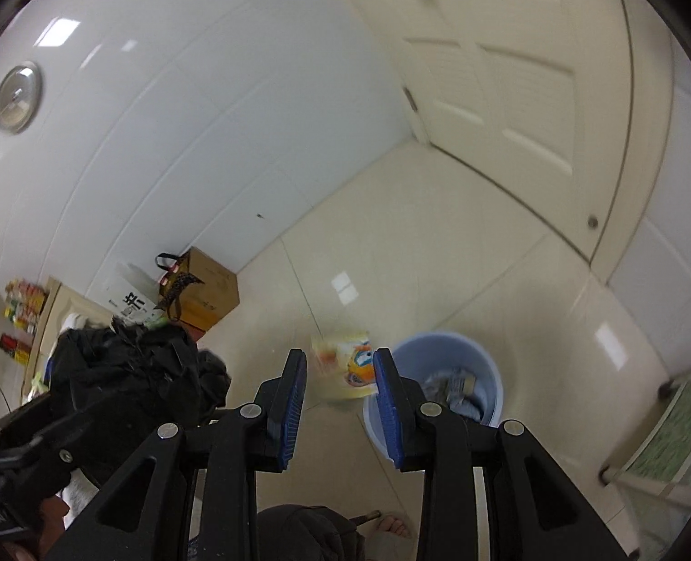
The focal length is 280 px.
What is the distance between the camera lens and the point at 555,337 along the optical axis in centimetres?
55.6

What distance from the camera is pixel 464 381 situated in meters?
0.555

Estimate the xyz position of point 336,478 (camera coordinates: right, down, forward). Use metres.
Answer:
(-0.020, 0.559, 0.646)

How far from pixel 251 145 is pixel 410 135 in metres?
0.713

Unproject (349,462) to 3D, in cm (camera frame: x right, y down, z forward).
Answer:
(1.5, 50.2, 65.7)

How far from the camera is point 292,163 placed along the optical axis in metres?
1.038

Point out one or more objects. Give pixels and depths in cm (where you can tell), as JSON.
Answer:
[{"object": "yellow snack packet", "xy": [342, 373]}, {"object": "patterned bag", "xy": [201, 291], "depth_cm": 103.0}, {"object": "metal-framed stand", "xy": [660, 441]}, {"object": "light blue bin", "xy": [442, 339]}]

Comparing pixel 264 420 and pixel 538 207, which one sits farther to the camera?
pixel 538 207

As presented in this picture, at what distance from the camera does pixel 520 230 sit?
72.9 centimetres

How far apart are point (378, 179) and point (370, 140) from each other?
0.183m

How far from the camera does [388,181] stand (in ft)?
3.556

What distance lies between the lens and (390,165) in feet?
3.682

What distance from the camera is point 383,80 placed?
90.8cm

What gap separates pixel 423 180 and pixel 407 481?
1.003 metres

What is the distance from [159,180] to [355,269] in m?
0.811

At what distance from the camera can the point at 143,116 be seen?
0.642 metres

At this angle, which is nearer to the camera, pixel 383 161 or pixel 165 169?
pixel 165 169

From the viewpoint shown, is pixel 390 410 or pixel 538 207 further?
pixel 538 207
